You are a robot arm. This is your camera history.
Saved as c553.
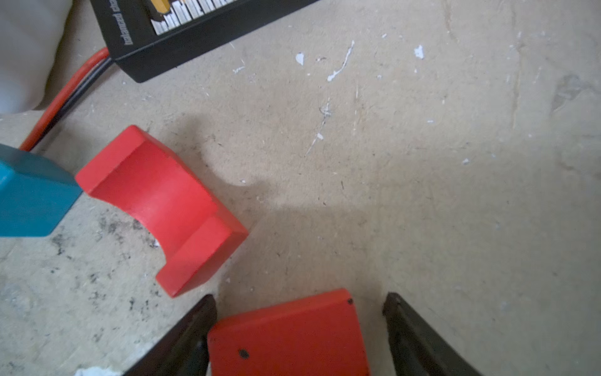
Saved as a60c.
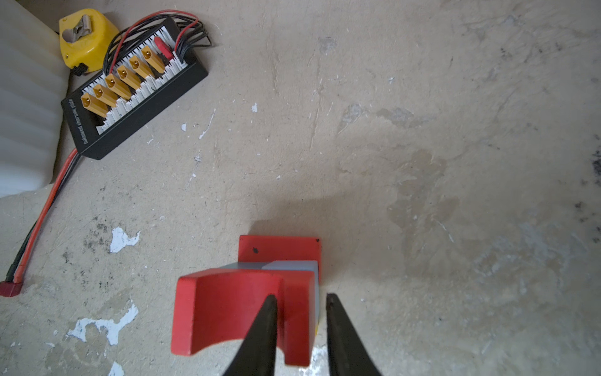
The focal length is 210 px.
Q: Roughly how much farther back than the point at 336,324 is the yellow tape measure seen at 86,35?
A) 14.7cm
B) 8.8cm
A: A
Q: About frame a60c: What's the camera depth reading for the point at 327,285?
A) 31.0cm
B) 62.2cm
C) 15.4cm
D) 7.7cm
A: C
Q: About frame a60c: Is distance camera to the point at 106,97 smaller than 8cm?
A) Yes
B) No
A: B
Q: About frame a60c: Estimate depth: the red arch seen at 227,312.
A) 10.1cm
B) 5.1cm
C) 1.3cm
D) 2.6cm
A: A
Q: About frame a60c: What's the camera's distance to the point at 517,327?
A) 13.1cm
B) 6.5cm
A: A
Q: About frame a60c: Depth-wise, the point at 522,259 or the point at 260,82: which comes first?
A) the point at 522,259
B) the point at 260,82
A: A
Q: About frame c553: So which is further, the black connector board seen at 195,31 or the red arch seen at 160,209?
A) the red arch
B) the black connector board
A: B
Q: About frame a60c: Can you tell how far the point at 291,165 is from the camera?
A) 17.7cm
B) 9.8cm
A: A
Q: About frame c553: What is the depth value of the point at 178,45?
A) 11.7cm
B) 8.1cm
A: A
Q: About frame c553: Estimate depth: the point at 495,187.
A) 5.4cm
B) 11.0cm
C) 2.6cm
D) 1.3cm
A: B
